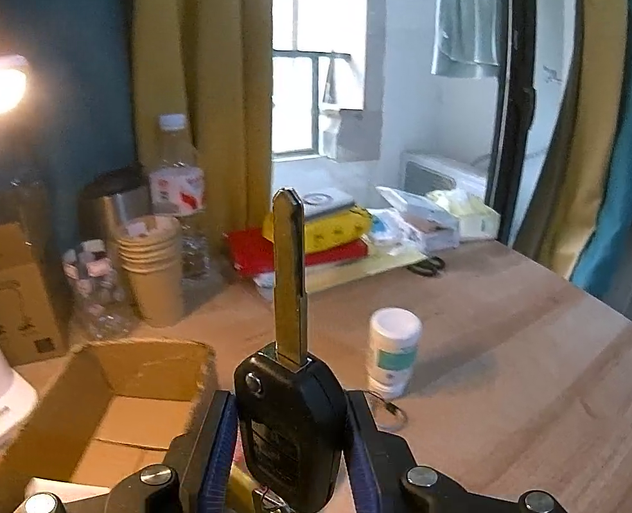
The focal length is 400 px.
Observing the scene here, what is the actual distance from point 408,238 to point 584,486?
435 mm

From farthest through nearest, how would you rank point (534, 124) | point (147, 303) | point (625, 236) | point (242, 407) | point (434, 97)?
point (434, 97)
point (534, 124)
point (625, 236)
point (147, 303)
point (242, 407)

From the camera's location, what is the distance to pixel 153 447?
275mm

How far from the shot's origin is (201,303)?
18.74 inches

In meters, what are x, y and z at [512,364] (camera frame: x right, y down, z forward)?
(0.213, 0.110, 0.377)

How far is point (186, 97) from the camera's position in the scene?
0.464 meters

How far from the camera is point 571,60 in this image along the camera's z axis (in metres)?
0.847

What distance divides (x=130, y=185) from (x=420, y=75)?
7.858ft

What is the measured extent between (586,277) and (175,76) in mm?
1044

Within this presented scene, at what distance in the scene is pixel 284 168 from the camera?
2.280m

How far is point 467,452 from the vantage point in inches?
11.12

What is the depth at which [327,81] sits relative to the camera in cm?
233.6

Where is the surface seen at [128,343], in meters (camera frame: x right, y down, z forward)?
(-0.156, 0.071, 0.300)

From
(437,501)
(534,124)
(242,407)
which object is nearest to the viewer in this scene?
(437,501)

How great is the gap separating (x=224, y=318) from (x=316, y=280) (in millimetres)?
134

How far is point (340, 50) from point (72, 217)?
2223 mm

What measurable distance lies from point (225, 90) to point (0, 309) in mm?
373

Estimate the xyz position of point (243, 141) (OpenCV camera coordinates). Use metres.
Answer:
(-0.096, -0.157, 0.518)

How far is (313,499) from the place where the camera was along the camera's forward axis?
10.0 centimetres

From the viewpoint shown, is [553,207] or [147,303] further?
[553,207]

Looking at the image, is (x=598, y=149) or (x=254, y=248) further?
(x=598, y=149)

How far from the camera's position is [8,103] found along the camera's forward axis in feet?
0.632

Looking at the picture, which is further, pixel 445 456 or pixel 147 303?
pixel 147 303
